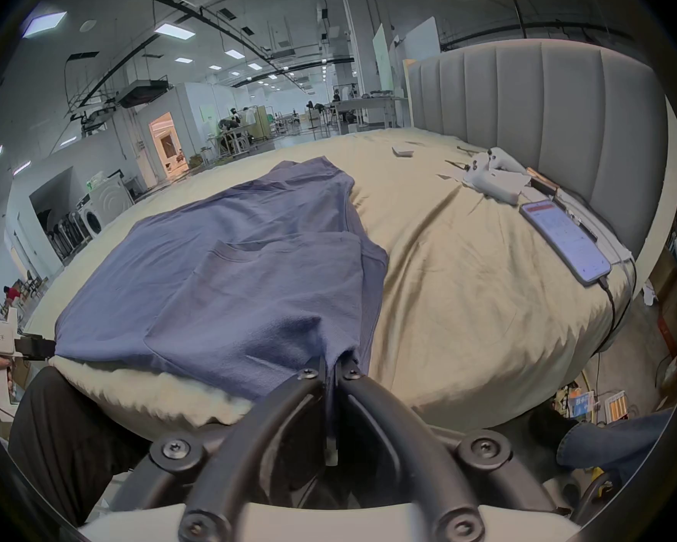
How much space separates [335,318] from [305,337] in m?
0.022

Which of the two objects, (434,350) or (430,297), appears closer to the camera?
(434,350)

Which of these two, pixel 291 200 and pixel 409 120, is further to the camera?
pixel 409 120

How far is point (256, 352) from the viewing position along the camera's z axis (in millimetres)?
128

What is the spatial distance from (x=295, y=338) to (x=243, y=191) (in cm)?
40.9

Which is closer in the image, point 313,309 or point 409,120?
point 313,309

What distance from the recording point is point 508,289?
0.525ft

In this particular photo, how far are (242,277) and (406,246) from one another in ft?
0.549

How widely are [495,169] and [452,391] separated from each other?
48.5 centimetres

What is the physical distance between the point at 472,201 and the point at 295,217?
26.8 cm

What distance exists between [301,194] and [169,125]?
336.47 inches

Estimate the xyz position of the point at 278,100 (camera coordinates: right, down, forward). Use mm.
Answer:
(-1953, -5648, 5586)

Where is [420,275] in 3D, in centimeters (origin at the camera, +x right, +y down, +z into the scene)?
(7.4, 0.5, 18.9)

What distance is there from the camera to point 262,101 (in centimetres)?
553.1

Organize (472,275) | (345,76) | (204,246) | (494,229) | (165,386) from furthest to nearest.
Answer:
(345,76) > (204,246) > (494,229) > (472,275) > (165,386)

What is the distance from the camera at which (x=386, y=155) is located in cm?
51.2

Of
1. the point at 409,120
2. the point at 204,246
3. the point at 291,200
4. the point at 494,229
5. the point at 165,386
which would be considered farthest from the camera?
the point at 409,120

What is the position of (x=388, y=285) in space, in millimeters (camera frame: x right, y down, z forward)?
(43, 13, 186)

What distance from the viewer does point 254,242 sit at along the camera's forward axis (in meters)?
0.251

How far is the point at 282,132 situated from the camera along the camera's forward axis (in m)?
6.237

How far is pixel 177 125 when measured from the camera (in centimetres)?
473.6

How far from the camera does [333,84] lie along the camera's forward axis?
212.86 inches

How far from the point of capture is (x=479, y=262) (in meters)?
0.190
